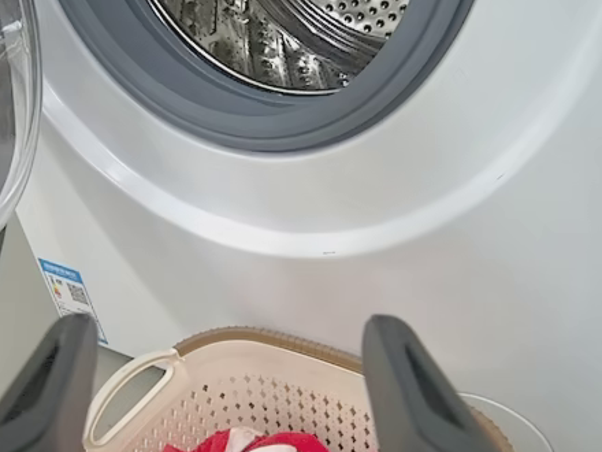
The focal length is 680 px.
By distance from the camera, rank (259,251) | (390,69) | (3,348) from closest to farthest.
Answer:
(390,69), (259,251), (3,348)

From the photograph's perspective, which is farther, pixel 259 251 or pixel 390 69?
pixel 259 251

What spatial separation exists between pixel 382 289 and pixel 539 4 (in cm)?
22.3

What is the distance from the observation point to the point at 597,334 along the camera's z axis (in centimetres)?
45.8

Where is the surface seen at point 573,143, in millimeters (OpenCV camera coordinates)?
(148, -45, 399)

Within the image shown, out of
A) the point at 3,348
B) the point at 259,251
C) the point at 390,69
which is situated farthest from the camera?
the point at 3,348

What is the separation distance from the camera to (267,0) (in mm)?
897

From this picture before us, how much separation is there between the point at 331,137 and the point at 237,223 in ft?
0.433

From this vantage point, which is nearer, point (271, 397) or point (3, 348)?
point (271, 397)

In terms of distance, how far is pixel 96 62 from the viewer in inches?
22.64

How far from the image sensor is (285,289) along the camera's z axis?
22.65 inches

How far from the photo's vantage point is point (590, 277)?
43.9 centimetres

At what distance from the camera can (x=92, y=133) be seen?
62.0cm

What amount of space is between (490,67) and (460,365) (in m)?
0.224

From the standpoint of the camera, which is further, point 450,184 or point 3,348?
point 3,348

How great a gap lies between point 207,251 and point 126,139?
0.413ft

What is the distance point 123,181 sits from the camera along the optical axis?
616 millimetres

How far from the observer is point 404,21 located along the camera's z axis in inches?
16.81

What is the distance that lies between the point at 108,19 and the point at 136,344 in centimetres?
36.3

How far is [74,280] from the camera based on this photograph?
0.752 metres

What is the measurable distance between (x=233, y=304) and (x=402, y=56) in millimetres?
286

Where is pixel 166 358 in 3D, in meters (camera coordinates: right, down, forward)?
(-0.123, 0.119, 0.588)

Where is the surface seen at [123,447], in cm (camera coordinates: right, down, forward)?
(-15.3, 19.1, 55.0)
